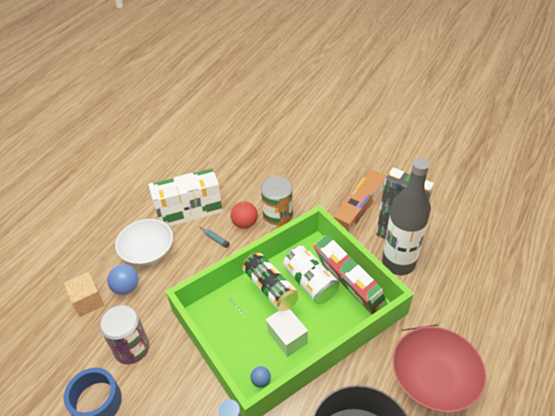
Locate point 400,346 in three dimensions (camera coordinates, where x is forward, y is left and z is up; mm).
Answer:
(1028, -235, -266)

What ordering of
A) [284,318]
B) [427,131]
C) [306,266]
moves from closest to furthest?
1. [284,318]
2. [306,266]
3. [427,131]

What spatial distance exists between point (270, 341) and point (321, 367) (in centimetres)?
12.4

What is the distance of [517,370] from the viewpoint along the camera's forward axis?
1027 millimetres

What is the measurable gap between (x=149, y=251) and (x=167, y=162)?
1.030 ft

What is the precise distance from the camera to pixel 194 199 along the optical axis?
1265 mm

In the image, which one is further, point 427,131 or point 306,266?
point 427,131

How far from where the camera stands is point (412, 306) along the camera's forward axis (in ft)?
3.705

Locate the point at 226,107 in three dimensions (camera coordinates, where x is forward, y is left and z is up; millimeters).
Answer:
(1622, 155, 309)

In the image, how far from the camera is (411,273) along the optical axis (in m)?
1.186

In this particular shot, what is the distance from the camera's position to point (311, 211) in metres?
1.219

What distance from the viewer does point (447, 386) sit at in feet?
3.296

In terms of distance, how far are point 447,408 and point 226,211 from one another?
66.6cm

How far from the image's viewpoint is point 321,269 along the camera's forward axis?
1.117 m

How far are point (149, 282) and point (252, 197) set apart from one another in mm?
342

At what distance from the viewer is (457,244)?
4.058 feet

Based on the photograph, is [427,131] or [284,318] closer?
[284,318]

